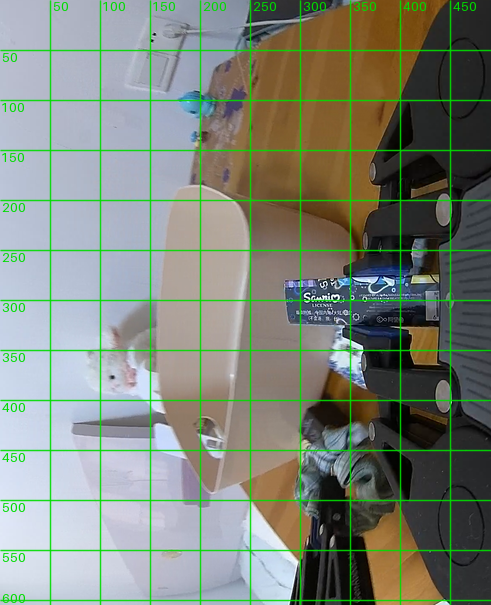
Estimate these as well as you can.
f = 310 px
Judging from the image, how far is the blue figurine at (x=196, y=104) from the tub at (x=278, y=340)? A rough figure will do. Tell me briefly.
That's roughly 50 centimeters.
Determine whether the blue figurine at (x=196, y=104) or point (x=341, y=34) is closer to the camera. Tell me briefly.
Point (x=341, y=34), I think.
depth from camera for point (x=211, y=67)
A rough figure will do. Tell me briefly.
Roughly 54 centimeters.
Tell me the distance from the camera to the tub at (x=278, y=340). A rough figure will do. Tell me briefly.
The camera is 23 centimeters from the tub at (x=278, y=340).
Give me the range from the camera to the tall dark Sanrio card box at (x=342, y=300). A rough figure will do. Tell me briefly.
13 centimeters, roughly.
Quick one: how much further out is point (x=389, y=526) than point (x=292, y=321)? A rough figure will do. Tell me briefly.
Estimated 8 centimeters.
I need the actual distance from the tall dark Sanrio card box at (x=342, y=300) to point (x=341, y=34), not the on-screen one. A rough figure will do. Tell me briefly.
Somewhere around 32 centimeters.
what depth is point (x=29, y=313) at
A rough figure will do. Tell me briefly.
Approximately 57 centimeters.
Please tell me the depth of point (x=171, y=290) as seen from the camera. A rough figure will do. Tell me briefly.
About 39 centimeters.
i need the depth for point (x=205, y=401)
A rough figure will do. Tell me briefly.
Roughly 44 centimeters from the viewpoint.
